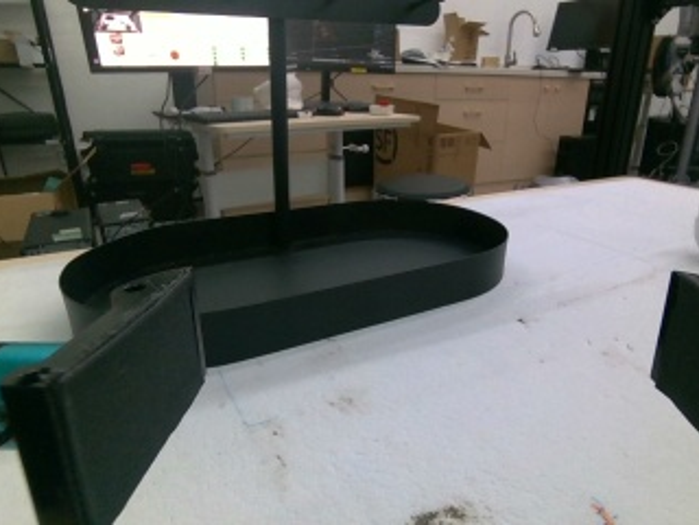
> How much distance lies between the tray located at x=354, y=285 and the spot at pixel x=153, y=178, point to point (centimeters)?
About 267 centimeters.
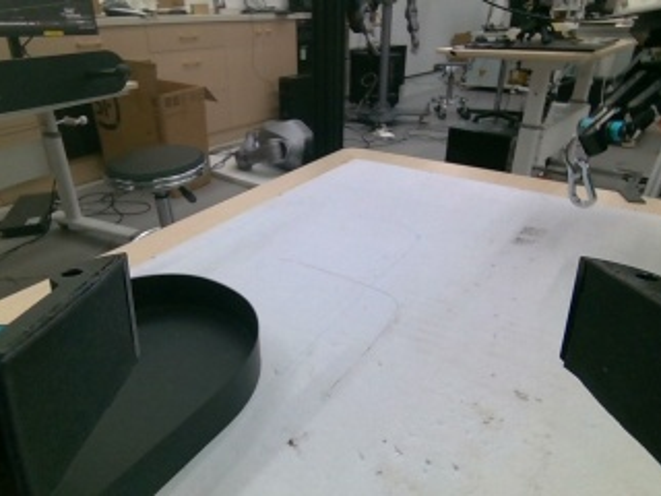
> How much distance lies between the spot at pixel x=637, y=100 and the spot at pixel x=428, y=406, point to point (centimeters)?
About 34 centimeters.
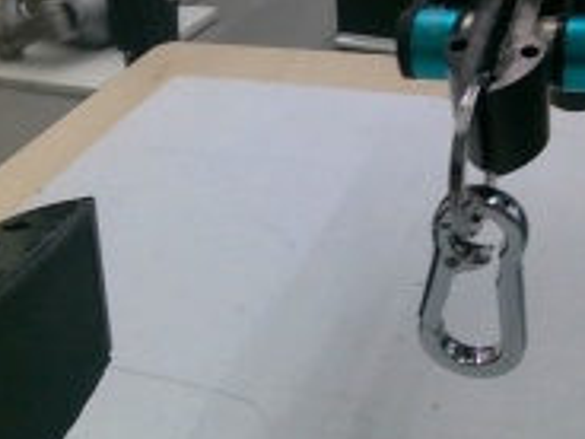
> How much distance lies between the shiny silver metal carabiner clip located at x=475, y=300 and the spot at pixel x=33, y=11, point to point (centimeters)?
About 230 centimeters.
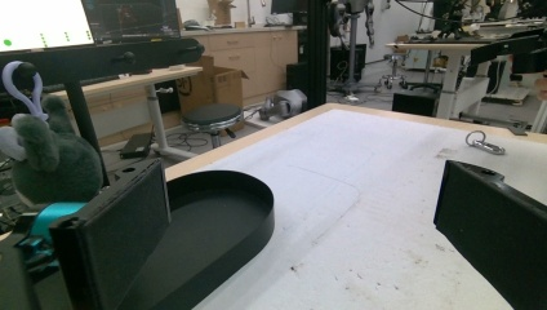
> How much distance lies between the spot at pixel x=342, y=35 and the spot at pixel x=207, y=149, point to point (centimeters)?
About 250 centimeters.
